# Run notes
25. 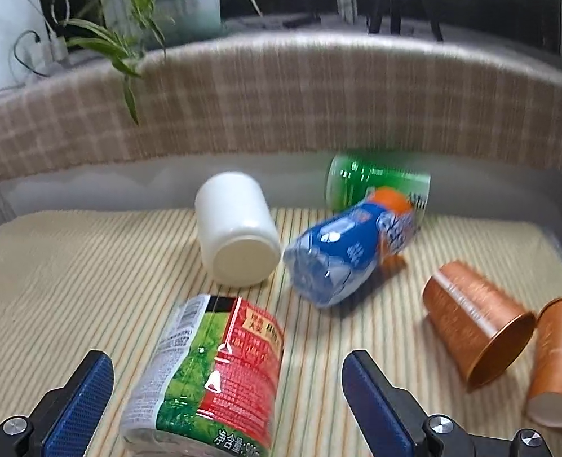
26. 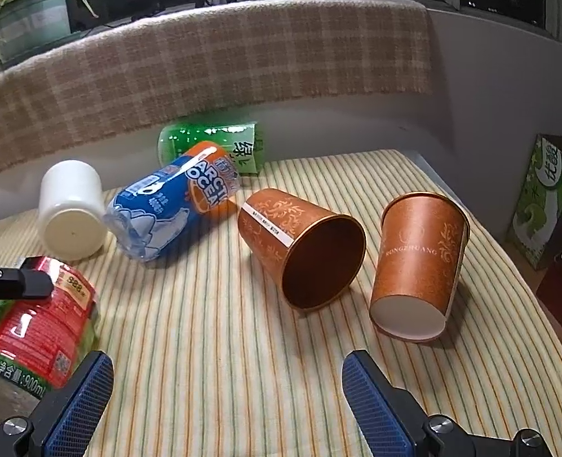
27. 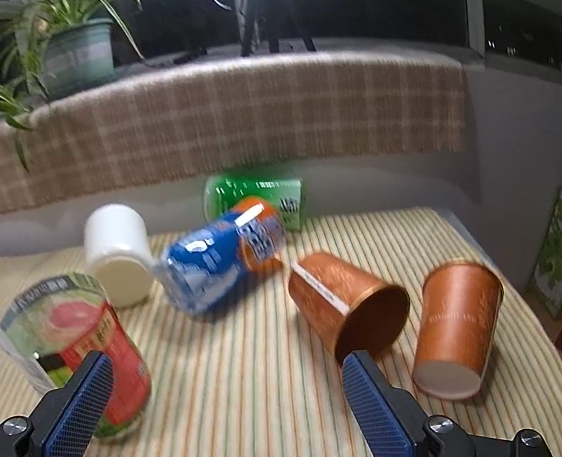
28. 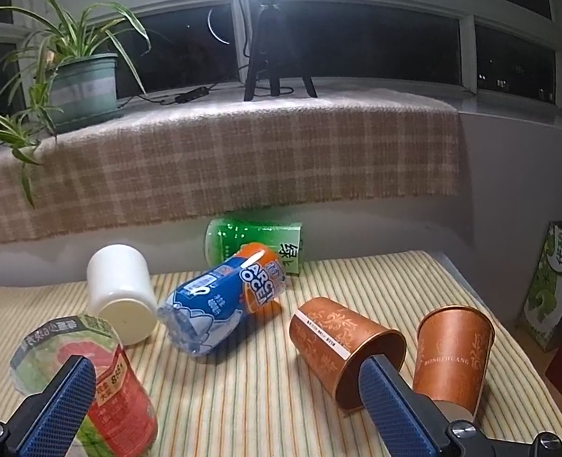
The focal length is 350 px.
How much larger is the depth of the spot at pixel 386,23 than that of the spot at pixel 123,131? 0.688 m behind.
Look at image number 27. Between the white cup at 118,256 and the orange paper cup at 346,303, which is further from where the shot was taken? The white cup is further.
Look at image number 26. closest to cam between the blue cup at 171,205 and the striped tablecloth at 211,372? It looks like the striped tablecloth is nearer.
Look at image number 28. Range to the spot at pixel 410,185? It's about 0.463 m away.
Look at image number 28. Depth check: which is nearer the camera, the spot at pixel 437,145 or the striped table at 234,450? The closer one is the striped table at 234,450.
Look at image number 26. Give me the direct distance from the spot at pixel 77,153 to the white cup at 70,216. I'd say 0.180 m.
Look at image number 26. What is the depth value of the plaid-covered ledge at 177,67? 0.362 m or so.
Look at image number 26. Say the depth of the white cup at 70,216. Approximately 0.263 m.
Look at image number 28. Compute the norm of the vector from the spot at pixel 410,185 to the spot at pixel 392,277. Around 0.138 m, point to point.
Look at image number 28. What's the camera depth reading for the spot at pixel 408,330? Looks like 0.324 m.
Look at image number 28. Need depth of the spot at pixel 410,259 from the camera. Depth: 0.443 m.
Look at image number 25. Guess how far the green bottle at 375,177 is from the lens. The green bottle at 375,177 sits about 0.367 m away.
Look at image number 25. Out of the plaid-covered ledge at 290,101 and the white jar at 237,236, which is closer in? the white jar
